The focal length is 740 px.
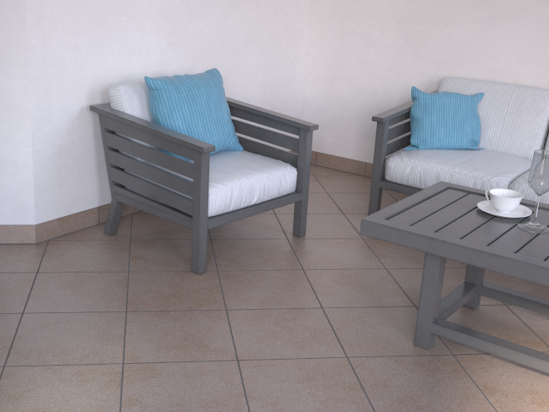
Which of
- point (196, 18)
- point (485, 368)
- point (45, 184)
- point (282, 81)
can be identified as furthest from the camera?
point (282, 81)

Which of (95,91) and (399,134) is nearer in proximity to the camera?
(95,91)

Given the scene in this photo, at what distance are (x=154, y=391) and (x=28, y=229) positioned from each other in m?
1.46

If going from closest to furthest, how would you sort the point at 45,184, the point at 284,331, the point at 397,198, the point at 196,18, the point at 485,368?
the point at 485,368, the point at 284,331, the point at 45,184, the point at 196,18, the point at 397,198

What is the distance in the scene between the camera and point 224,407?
234cm

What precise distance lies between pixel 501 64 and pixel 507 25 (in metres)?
0.22

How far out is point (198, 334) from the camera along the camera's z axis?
2.78 m

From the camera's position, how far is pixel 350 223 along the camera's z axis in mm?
4090

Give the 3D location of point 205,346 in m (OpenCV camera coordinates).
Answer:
(-0.25, 0.51, 2.69)

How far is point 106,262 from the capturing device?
133 inches

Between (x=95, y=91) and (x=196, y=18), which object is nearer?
(x=95, y=91)

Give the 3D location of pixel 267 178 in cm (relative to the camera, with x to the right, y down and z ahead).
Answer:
(-3, -13, 353)

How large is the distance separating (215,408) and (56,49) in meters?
1.92

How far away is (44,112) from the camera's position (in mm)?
3407

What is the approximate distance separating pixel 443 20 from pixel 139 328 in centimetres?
278

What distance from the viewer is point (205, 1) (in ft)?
13.6

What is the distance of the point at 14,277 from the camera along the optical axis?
3.17 meters

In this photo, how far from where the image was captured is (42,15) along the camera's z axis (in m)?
3.28

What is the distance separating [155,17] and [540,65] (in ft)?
7.11

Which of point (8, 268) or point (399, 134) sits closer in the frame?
point (8, 268)

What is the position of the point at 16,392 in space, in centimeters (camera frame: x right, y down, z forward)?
(-83, 60, 234)

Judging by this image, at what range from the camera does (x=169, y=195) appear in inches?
131

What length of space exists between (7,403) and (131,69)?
6.62ft
